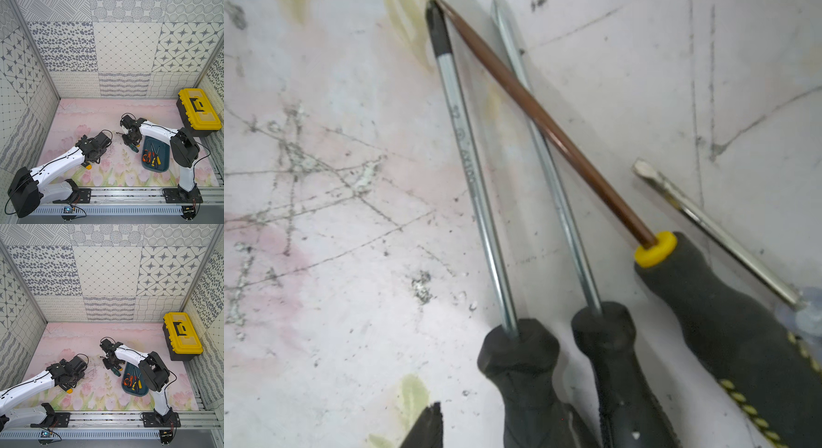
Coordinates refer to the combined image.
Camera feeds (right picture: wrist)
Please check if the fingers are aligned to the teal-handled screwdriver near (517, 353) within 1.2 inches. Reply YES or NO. YES
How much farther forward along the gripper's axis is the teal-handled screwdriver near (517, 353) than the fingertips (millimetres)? 15
